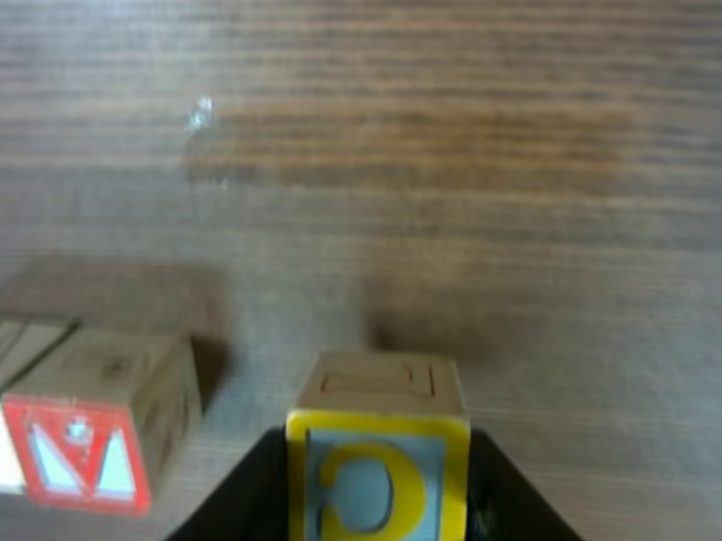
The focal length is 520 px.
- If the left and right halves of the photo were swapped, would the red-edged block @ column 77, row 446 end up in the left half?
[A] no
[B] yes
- A
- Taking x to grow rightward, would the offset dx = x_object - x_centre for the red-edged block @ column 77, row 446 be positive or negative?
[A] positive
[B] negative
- B
